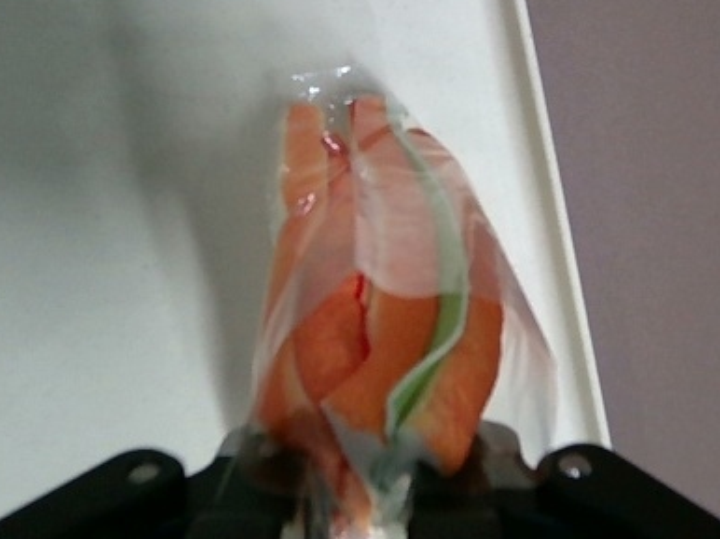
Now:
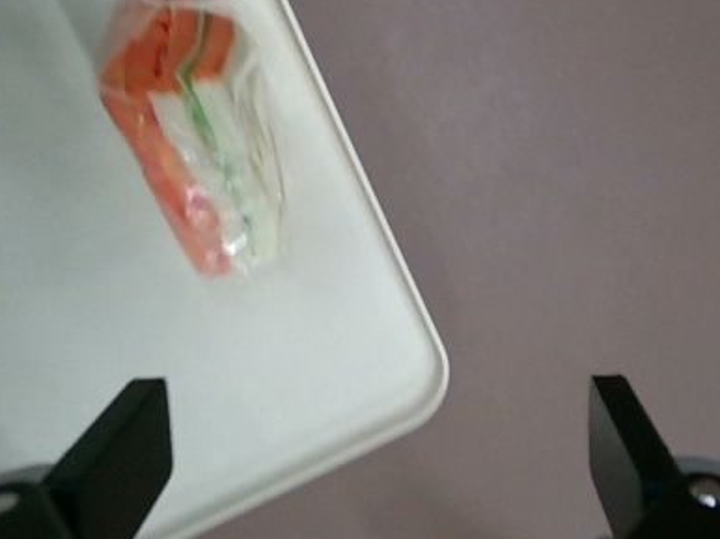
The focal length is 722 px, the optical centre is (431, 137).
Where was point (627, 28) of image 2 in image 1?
out of view
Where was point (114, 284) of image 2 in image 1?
hidden
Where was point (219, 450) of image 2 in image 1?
out of view
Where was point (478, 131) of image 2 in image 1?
out of view
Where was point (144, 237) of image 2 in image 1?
hidden
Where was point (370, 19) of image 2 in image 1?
[646, 178]
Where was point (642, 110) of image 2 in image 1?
out of view
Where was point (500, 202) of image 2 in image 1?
out of view
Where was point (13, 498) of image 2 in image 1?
on the gripper
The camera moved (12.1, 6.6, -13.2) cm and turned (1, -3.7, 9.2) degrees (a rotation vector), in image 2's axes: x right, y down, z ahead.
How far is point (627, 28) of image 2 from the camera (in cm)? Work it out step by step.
Match in image 1: out of view, so can't triangulate
Estimated depth: about 39.5 cm
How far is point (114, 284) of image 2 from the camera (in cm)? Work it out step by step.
Match in image 1: hidden, so can't triangulate
Estimated depth: about 36.4 cm
